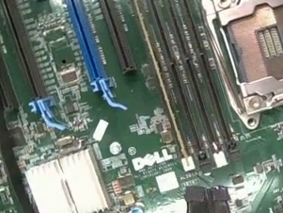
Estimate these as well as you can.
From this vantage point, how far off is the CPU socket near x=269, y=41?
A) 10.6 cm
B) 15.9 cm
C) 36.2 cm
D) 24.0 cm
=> D) 24.0 cm
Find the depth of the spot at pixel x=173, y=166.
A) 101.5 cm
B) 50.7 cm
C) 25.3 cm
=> C) 25.3 cm
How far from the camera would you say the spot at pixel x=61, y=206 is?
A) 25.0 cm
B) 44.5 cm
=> A) 25.0 cm
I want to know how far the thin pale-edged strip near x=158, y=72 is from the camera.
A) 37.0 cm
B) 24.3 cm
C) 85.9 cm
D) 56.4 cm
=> B) 24.3 cm
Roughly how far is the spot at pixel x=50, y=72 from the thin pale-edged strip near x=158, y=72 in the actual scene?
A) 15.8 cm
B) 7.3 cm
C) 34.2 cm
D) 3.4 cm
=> B) 7.3 cm
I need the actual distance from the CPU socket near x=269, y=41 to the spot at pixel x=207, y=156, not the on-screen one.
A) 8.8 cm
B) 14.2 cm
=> A) 8.8 cm
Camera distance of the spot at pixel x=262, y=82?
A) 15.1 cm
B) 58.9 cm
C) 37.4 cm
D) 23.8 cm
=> D) 23.8 cm
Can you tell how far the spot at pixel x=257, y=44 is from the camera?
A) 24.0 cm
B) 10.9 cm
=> A) 24.0 cm
